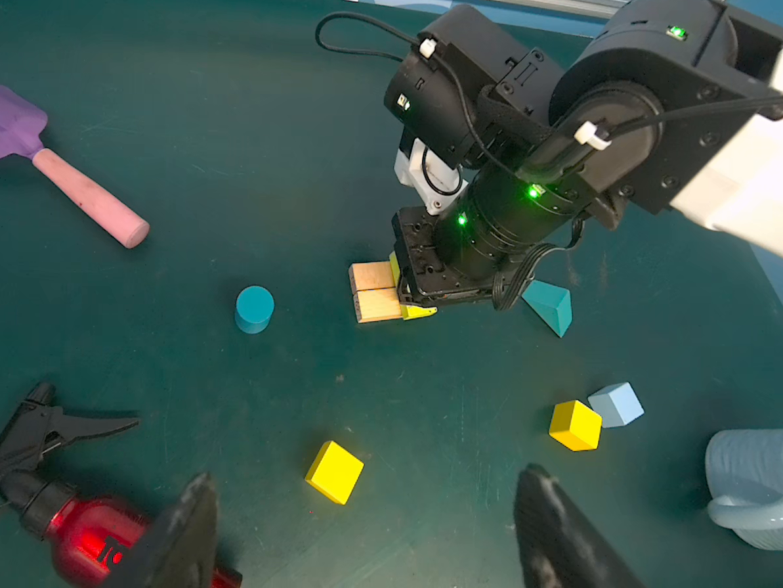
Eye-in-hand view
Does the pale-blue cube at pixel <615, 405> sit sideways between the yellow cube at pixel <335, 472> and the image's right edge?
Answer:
Yes
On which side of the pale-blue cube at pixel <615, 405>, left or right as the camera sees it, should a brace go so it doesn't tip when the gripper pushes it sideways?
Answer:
Right
